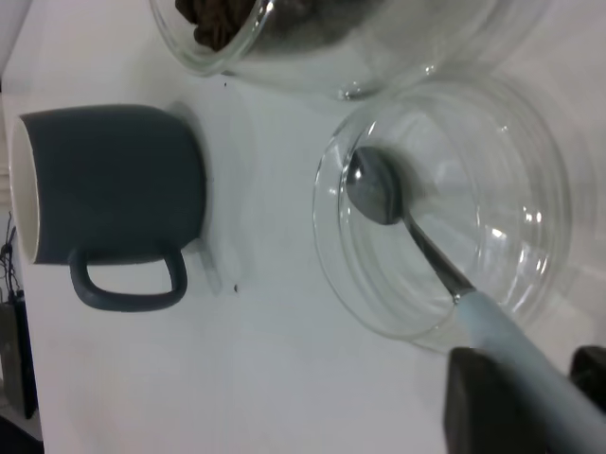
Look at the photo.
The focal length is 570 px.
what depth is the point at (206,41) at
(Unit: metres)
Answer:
Looks like 0.167 m.
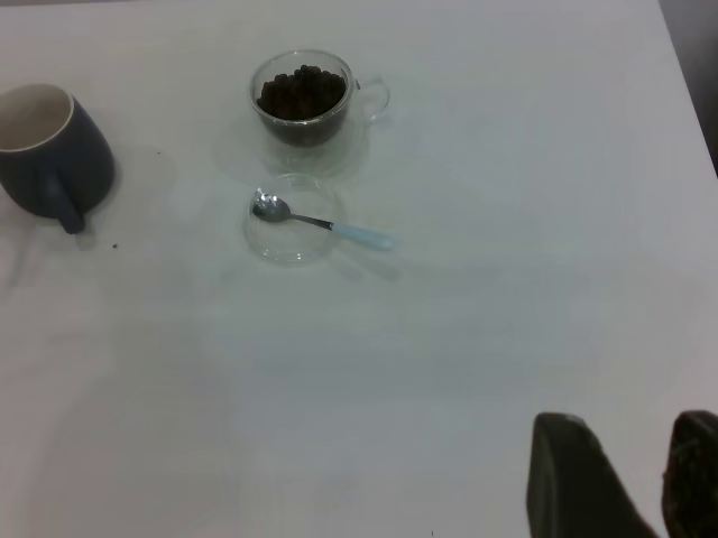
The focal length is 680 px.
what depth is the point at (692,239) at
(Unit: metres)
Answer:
Looks like 0.547 m.
